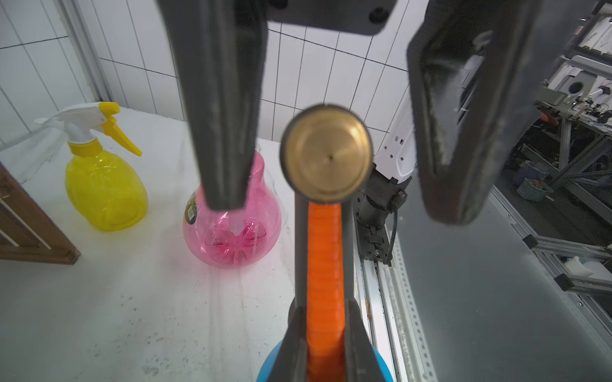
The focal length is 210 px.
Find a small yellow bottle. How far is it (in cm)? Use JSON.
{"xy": [105, 188], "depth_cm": 30.4}
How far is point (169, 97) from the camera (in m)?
0.602
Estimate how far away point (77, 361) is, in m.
0.239
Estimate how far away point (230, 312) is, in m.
0.307
